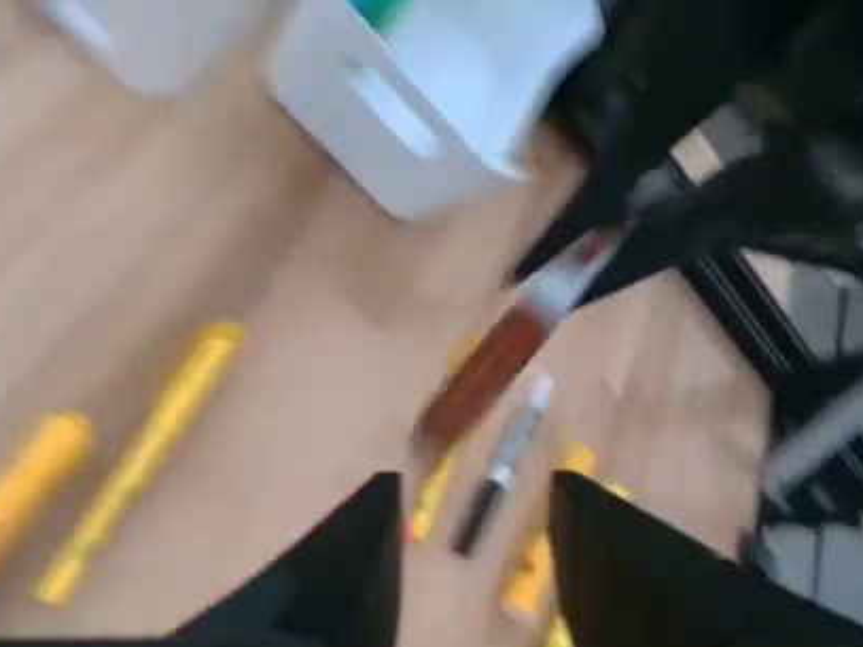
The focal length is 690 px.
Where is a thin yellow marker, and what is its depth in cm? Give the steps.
Pixel: (198, 374)
Opposite edges: (47, 602), (233, 323)
Size in the image = √((233 - 47)² + (602 - 323)²) = 335 px
Actual size ≈ 13.3 cm
Distance = focal length · actual size / size in the image = 690 · 13.3 / 335 = 27.4 cm
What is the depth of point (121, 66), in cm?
30.5
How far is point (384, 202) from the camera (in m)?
0.386
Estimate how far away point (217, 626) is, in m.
0.062
